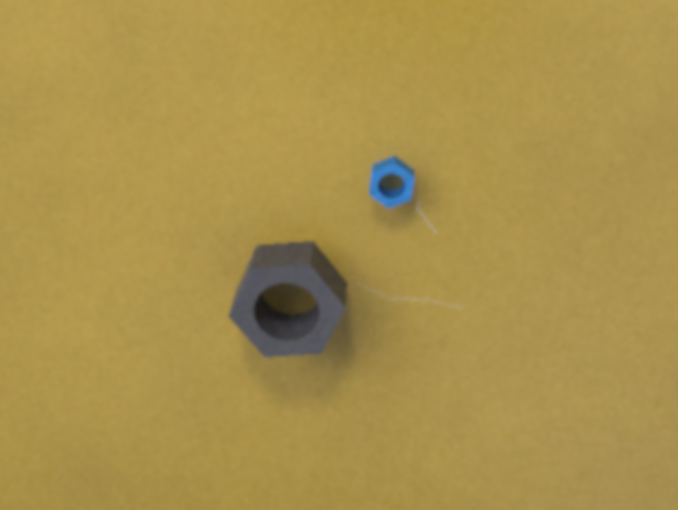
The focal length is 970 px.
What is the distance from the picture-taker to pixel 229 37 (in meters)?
0.284

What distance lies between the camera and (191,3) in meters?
0.280

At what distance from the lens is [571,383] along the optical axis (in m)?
0.330

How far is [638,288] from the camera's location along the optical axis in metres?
0.313

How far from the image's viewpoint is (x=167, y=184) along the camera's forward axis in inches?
11.99

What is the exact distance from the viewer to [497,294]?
316mm

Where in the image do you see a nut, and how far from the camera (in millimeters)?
[385, 193], 298 millimeters
